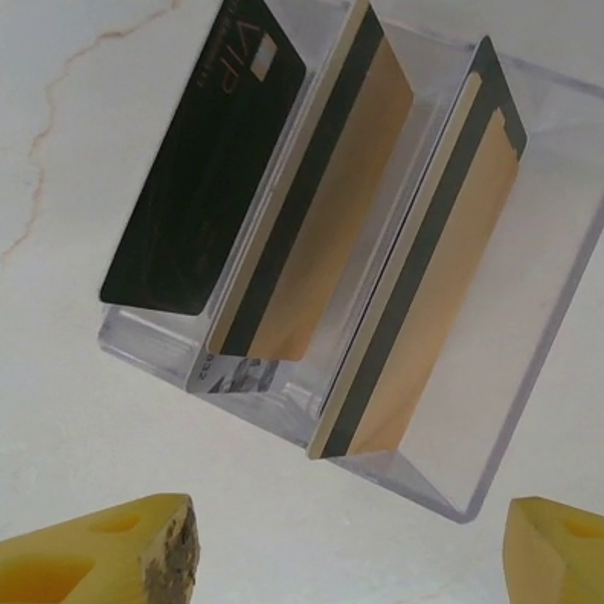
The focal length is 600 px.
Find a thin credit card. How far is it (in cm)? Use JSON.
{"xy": [226, 127], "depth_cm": 16.2}
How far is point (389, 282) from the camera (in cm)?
12.6
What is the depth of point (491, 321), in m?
0.20
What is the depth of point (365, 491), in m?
0.20
